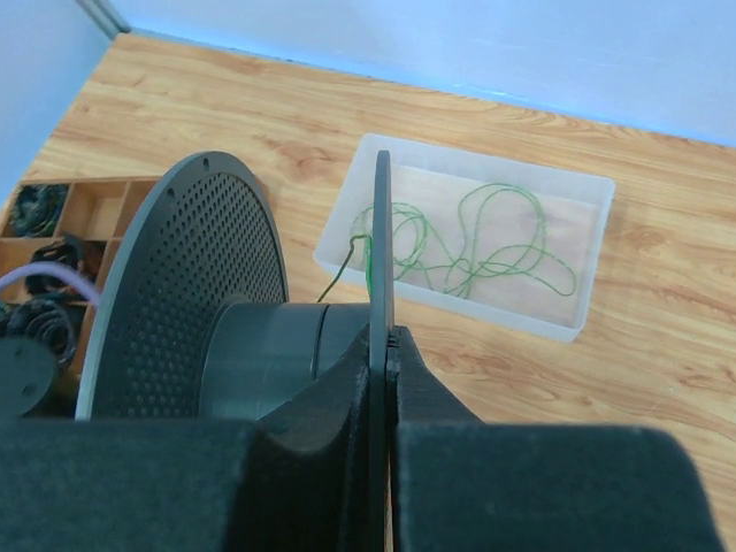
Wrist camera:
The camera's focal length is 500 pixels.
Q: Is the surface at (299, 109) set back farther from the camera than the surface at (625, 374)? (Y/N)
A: Y
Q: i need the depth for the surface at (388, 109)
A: 668 millimetres
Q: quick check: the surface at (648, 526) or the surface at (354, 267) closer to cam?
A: The surface at (648, 526)
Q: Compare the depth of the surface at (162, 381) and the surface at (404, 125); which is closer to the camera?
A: The surface at (162, 381)
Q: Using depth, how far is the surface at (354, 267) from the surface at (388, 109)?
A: 232 millimetres
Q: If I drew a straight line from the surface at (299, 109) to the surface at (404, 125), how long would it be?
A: 156 millimetres
